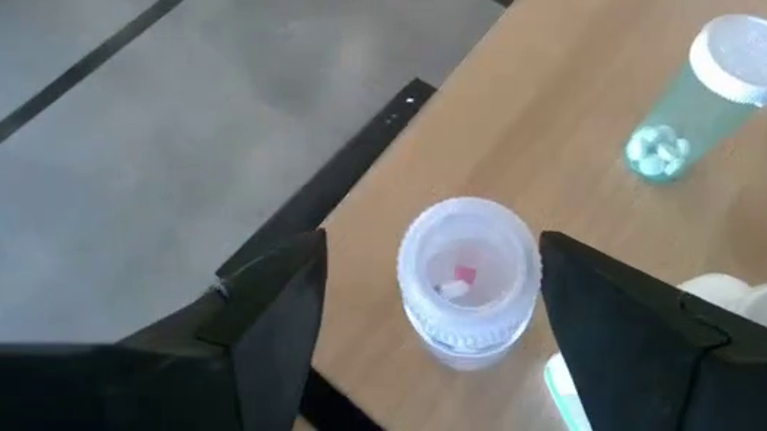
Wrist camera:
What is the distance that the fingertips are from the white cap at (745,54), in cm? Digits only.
9.9
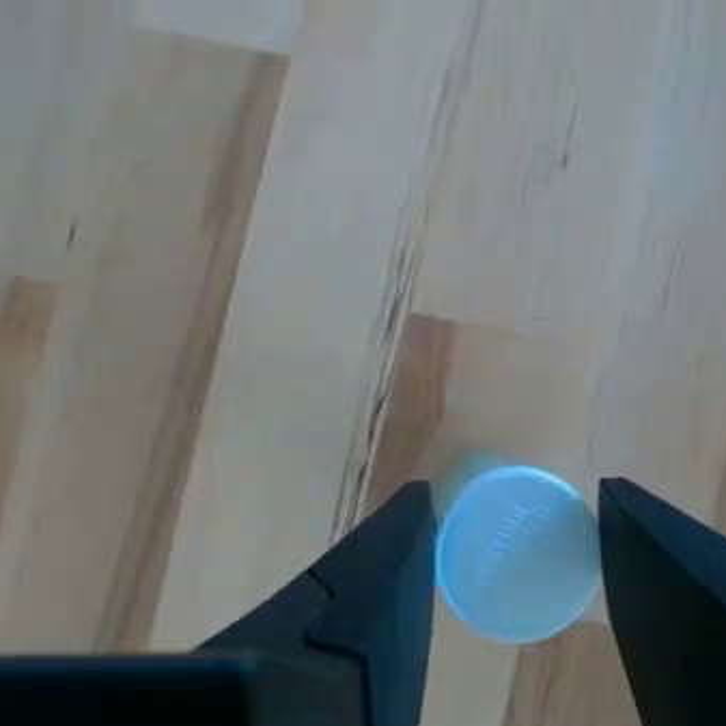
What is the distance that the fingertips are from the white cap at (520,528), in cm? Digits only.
0.4
